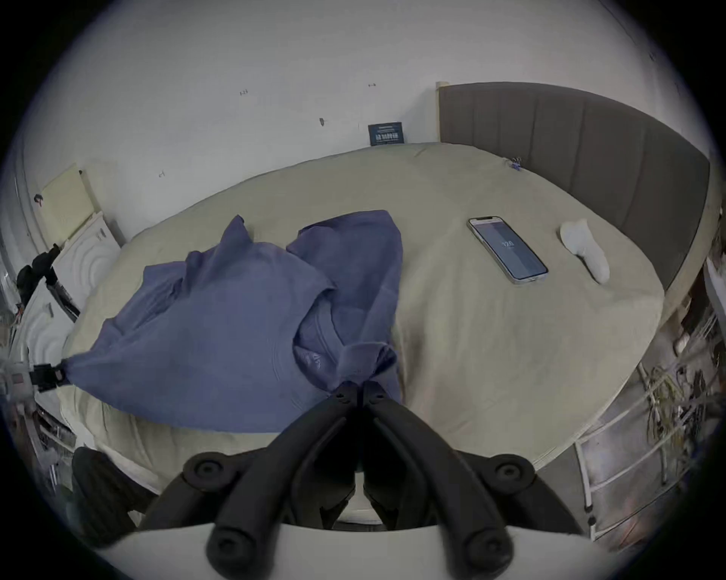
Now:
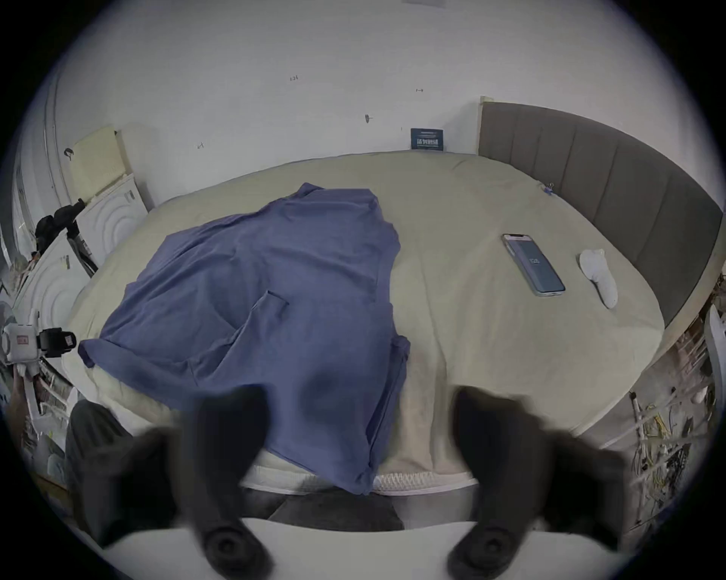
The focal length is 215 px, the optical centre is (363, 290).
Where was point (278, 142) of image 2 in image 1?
[237, 159]
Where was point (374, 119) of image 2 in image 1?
[329, 121]
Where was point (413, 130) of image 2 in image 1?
[371, 127]
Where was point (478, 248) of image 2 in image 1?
[441, 240]
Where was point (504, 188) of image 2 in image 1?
[468, 170]
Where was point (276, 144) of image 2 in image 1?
[235, 162]
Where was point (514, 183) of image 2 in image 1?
[478, 164]
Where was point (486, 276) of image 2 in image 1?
[451, 272]
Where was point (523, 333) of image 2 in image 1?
[501, 333]
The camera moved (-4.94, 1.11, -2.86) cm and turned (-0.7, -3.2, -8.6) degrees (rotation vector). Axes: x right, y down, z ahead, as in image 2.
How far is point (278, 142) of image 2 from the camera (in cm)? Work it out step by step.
Match in image 1: (237, 159)
Lens distortion: too large to triangulate
Depth ≈ 90.5 cm
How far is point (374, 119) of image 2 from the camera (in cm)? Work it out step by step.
Match in image 1: (329, 121)
Lens distortion: too large to triangulate
Depth ≈ 85.9 cm
